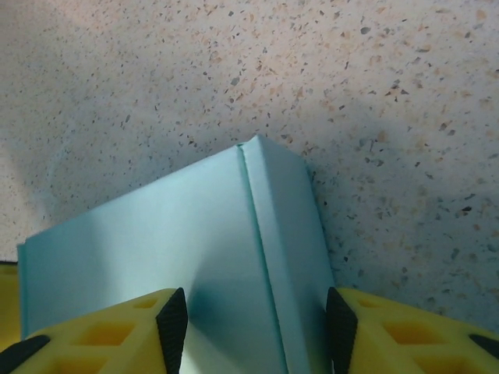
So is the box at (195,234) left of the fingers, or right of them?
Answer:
left
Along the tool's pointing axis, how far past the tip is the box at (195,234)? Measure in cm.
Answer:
1.4 cm
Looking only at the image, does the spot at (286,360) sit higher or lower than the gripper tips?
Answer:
lower
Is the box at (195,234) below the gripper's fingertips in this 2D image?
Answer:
no
